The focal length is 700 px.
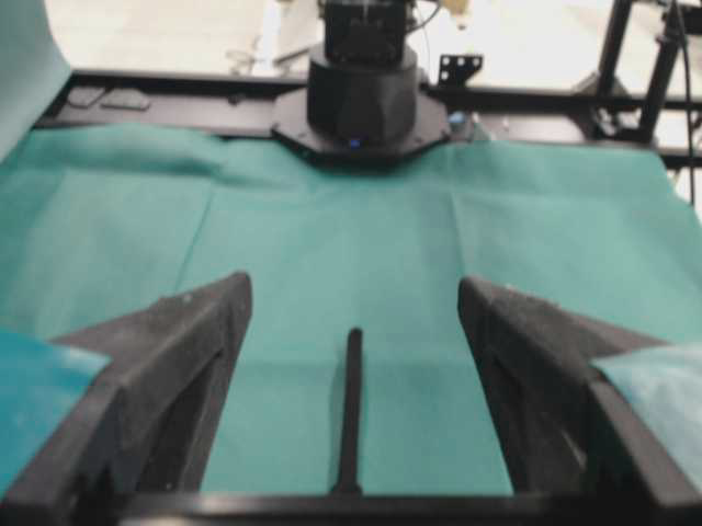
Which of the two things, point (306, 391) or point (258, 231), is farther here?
point (258, 231)

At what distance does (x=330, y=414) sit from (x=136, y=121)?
47.5 centimetres

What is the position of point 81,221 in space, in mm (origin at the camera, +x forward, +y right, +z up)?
(649, -242, 33)

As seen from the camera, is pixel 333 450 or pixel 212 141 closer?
pixel 333 450

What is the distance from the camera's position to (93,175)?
2.332ft

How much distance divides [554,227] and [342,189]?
0.715 ft

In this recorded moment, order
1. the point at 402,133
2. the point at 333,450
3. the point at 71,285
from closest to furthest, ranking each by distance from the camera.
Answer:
the point at 333,450 < the point at 71,285 < the point at 402,133

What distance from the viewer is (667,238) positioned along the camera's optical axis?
2.226 feet

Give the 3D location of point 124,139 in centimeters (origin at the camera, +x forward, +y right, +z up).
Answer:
(74.4, -23.1, 12.6)

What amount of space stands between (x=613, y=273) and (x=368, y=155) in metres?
0.269

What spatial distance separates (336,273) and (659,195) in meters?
0.383

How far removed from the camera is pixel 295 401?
1.578 feet

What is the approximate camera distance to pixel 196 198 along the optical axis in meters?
0.695

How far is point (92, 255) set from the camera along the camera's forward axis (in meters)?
0.606

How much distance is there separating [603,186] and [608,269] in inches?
6.50

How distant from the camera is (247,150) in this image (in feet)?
2.540

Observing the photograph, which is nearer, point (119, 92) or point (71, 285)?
point (71, 285)

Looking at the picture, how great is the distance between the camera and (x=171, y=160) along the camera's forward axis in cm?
73.4

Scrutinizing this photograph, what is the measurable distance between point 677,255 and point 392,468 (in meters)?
0.385

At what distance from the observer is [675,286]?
0.607 m

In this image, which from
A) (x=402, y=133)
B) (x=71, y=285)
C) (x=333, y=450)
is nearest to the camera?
(x=333, y=450)

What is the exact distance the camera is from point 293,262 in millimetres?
623

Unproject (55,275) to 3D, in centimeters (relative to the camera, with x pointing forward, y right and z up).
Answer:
(57.7, -23.7, -1.5)
